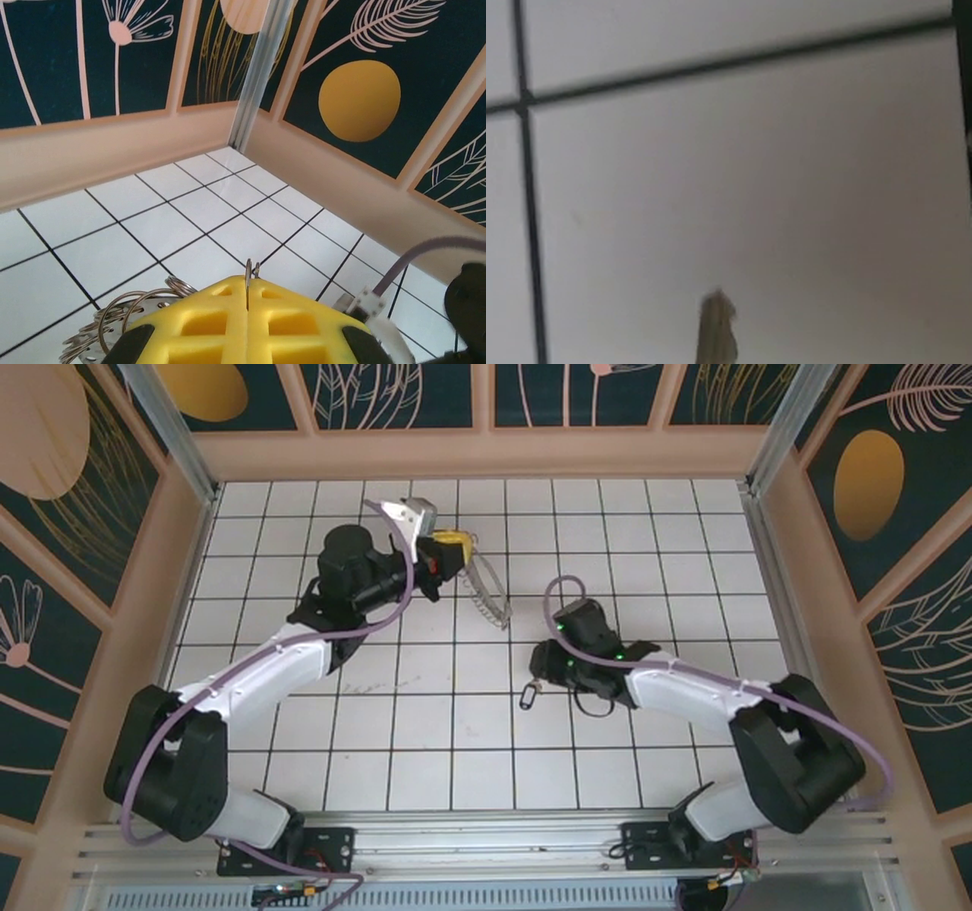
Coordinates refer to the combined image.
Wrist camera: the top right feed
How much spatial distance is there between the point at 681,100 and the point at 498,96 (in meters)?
0.050

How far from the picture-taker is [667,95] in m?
0.146

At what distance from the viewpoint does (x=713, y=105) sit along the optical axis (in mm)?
142

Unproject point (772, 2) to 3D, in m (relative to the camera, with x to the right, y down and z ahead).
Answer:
(0.009, -0.036, 0.138)

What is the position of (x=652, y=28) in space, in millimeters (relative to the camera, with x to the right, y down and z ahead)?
(-17, -34, 148)

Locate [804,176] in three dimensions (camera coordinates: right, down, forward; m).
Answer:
(0.015, -0.001, 0.134)

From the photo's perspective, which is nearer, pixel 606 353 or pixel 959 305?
pixel 959 305

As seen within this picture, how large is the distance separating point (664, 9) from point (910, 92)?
5.6 centimetres

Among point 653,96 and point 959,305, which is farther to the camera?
point 653,96

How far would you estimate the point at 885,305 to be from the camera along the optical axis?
12.7 cm

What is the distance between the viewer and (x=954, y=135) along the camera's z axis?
12.4 centimetres

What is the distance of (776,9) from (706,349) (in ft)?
0.236

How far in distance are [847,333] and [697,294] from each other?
3.2 centimetres

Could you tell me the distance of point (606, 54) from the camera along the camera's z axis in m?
0.152

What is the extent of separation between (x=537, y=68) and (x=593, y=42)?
0.016 metres

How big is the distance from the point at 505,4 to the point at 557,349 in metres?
0.085

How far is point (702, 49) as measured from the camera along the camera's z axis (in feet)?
0.470

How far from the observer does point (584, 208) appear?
0.153 meters

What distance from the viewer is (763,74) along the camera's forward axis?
0.138 m

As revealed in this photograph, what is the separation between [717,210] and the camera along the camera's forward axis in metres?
0.140
